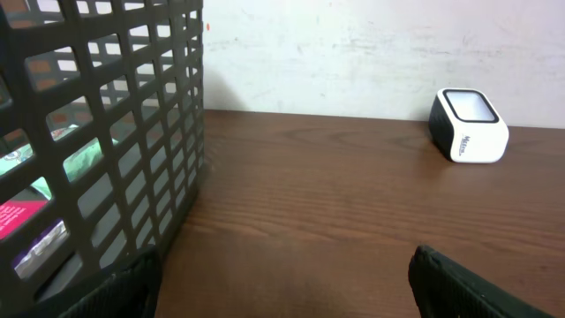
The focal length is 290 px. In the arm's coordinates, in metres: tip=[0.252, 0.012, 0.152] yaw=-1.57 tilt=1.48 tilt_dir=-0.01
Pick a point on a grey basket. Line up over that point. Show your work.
Grey basket: pixel (138, 94)
Where the gripper would land: below the picture
Gap right in the picture ≈ -0.094 m
Gap up in the picture ≈ 0.115 m
Picture right, in the arm's axes = (cos(yaw), sin(yaw)) = (cos(-1.57), sin(-1.57)) = (0.001, -1.000)
Picture up, in the arm's axes = (-sin(yaw), cos(yaw)) = (1.000, 0.001)
Move = gap right × picture right + gap up × picture up = -0.094 × (0.001, -1.000) + 0.115 × (1.000, 0.001) = (0.115, 0.094) m
Goal = tip + move = (0.252, 0.012) + (0.115, 0.094) = (0.367, 0.106) m
Length of the move = √(0.115² + 0.094²) = 0.149 m
Lined up before the move (within 0.02 m)? 0.149 ≥ 0.02, so no
